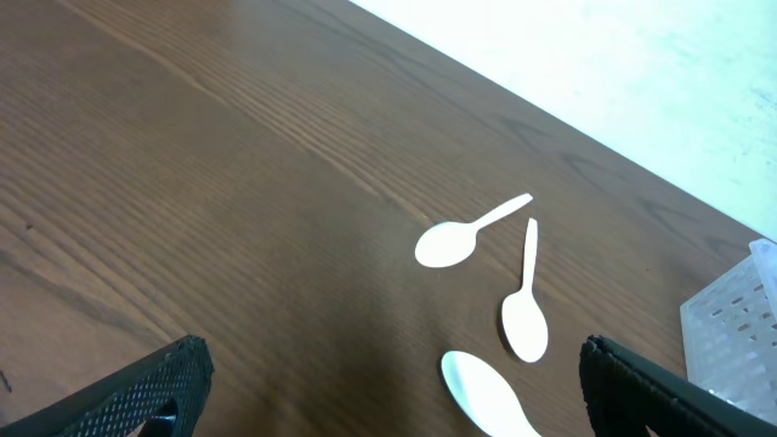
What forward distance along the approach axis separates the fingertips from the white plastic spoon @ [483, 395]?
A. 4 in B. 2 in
A
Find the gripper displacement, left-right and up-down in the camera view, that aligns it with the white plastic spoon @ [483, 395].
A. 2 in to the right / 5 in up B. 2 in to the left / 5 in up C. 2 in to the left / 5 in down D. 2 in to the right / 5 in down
D
